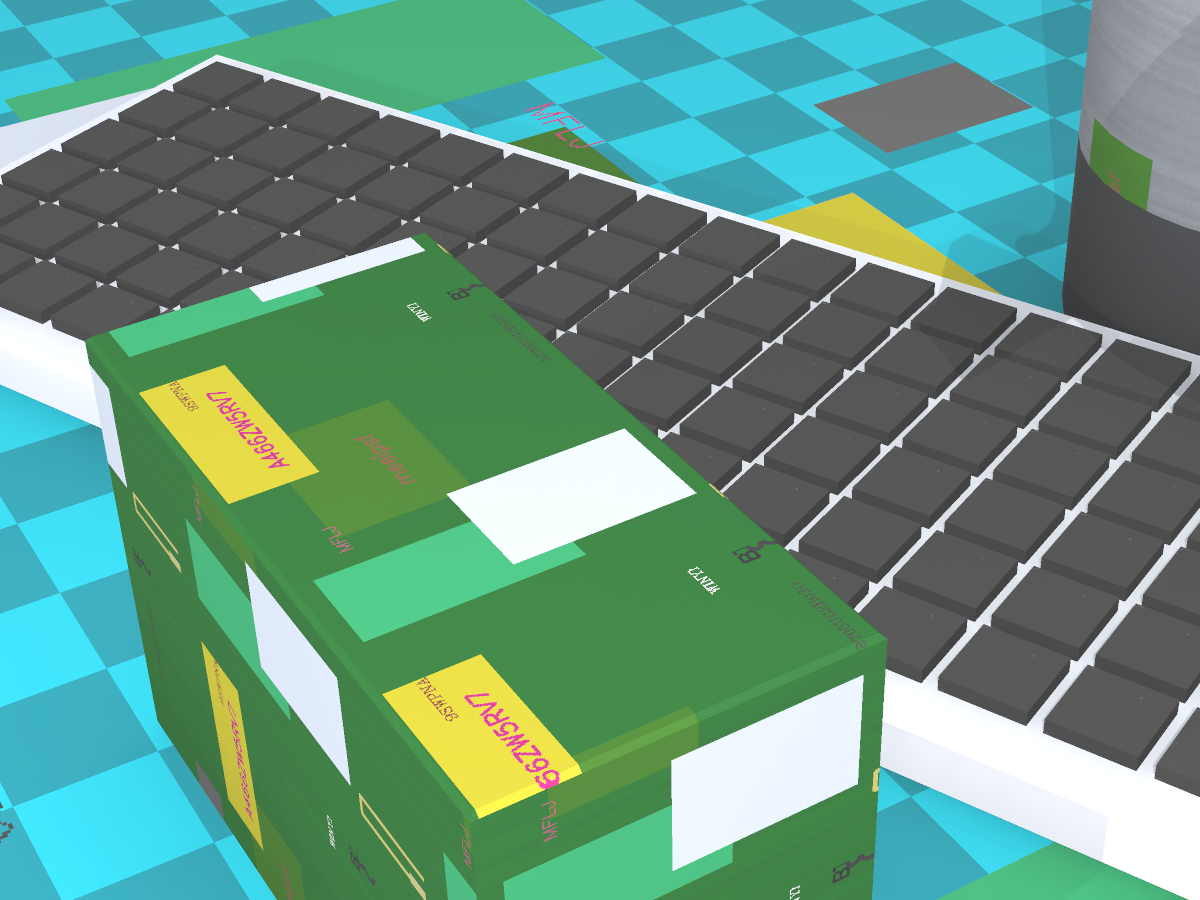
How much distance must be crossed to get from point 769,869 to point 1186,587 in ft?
0.41

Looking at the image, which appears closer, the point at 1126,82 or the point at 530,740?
the point at 530,740

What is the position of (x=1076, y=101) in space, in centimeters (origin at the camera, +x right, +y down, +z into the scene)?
(12.3, -9.0, 57.0)

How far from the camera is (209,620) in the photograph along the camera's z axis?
1.072 ft

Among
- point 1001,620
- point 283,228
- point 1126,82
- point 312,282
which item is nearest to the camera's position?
point 312,282

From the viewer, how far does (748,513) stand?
0.40 metres

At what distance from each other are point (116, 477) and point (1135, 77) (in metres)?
0.21

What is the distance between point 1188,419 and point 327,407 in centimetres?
18.2

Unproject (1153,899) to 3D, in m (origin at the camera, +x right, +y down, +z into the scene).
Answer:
(0.086, 0.070, 0.343)

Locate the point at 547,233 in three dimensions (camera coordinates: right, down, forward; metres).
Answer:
(-0.012, -0.048, 0.486)

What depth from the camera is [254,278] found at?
1.555 ft

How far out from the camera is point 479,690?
0.27 metres

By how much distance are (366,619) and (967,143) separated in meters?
0.31

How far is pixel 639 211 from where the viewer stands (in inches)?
19.43

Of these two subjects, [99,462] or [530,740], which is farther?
[99,462]

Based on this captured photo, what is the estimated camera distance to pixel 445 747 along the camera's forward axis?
0.853 feet

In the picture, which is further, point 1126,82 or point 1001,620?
point 1126,82

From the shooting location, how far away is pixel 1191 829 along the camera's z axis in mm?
336

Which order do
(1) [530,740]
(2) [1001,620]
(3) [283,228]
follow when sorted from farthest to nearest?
1. (3) [283,228]
2. (2) [1001,620]
3. (1) [530,740]

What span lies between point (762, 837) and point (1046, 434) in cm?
15.9

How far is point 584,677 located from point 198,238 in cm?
24.8

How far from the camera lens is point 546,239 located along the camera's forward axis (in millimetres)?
484

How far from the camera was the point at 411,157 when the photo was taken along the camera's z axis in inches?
20.39
